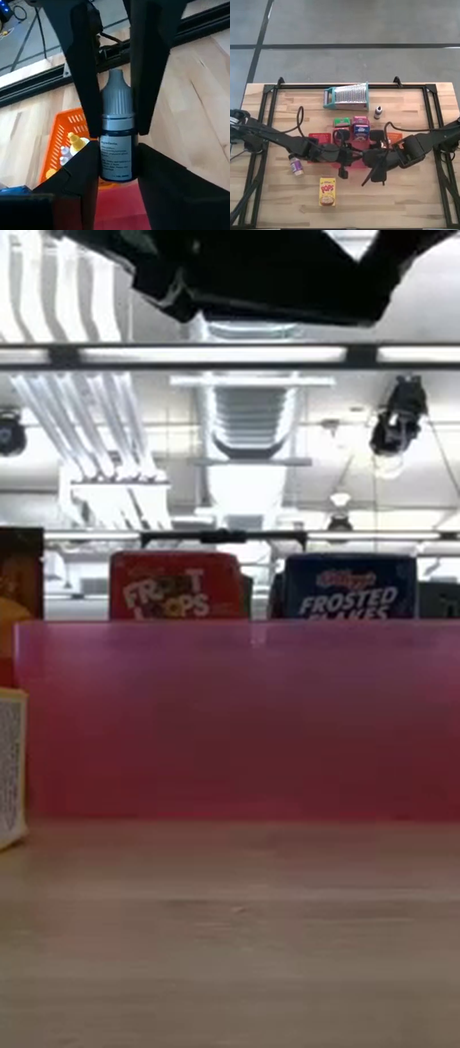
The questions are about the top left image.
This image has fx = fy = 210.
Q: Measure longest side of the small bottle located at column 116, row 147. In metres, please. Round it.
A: 0.05 m
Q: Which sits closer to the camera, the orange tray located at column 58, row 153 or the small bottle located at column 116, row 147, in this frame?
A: the small bottle
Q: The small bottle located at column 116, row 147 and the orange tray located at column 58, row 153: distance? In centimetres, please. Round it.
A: 27 cm
